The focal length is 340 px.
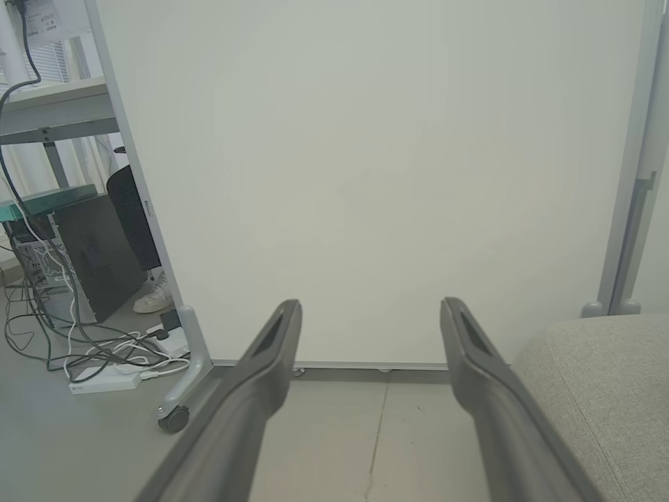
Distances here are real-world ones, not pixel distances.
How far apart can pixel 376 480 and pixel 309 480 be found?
123 mm

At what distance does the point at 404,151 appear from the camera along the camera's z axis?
0.628 metres

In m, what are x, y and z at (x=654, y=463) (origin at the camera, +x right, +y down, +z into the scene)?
(0.241, 0.161, 0.228)

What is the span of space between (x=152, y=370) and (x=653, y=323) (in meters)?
1.161

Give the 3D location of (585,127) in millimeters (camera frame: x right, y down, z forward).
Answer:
(435, -216, 549)

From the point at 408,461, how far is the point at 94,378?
0.901m

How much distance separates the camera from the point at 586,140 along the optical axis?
21.92 inches

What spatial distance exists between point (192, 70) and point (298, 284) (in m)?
0.469

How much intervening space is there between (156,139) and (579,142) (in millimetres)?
805

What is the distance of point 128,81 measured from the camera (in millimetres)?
676

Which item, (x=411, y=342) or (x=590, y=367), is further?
(x=411, y=342)

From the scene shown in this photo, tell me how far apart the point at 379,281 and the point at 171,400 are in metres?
0.540

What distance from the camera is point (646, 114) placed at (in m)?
0.524

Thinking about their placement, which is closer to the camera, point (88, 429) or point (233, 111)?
point (233, 111)

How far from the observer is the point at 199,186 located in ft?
2.422

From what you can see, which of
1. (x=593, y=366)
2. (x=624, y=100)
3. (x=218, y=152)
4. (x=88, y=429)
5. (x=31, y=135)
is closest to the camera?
(x=593, y=366)

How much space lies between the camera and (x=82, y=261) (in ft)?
4.238

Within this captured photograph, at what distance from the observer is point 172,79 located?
2.156 feet

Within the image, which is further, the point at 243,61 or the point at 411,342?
the point at 411,342

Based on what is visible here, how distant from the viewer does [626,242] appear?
0.603m

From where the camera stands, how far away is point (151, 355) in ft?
3.585

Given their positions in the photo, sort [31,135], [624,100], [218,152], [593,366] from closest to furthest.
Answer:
[593,366] < [624,100] < [218,152] < [31,135]

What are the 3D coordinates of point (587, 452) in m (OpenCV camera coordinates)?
(0.217, 0.175, 0.271)
